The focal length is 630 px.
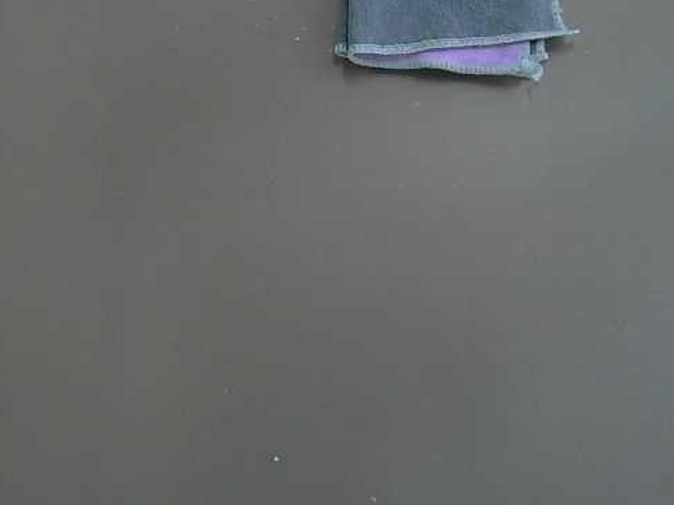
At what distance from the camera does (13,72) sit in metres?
0.393

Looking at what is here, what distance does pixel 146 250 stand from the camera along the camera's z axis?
357 millimetres

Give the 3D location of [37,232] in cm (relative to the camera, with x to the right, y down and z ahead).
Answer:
(-17.2, -1.2, 36.4)

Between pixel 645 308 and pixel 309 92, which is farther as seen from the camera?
pixel 309 92

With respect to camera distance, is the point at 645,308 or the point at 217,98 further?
the point at 217,98

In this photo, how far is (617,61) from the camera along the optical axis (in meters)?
0.367

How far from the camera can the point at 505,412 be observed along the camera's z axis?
323mm

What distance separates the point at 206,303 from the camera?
1.138 ft

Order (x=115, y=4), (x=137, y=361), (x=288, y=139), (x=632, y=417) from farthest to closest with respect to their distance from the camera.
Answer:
1. (x=115, y=4)
2. (x=288, y=139)
3. (x=137, y=361)
4. (x=632, y=417)

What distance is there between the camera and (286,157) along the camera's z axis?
1.199 ft

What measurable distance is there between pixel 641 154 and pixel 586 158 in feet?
0.098

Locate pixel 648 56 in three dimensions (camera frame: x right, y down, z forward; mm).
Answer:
(181, -114, 366)

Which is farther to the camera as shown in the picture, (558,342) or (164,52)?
(164,52)

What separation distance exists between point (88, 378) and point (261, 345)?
94 millimetres

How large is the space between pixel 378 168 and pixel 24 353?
0.722ft

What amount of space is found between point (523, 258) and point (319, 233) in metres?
0.111

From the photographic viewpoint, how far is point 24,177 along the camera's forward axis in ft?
1.226

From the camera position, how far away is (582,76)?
366 millimetres

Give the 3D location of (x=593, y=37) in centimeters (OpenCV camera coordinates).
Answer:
(15.2, -12.7, 37.1)

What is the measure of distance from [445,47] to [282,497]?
261 millimetres

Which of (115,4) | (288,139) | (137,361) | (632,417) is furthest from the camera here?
(115,4)

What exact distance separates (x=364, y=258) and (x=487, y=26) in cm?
15.5

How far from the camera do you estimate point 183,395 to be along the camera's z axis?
1.100 feet
